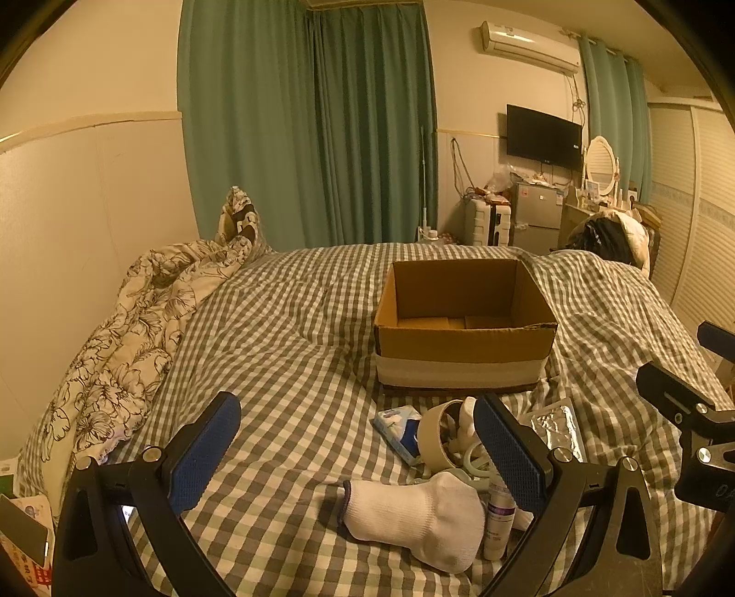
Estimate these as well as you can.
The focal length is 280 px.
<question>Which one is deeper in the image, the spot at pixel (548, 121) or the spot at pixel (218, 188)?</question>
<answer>the spot at pixel (548, 121)</answer>
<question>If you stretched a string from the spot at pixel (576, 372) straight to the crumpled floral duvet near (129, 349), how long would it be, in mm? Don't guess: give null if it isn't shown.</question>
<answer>approximately 723 mm</answer>
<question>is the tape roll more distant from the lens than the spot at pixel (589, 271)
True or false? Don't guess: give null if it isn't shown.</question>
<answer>false</answer>
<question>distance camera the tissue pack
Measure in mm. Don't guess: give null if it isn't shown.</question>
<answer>approximately 290 mm</answer>
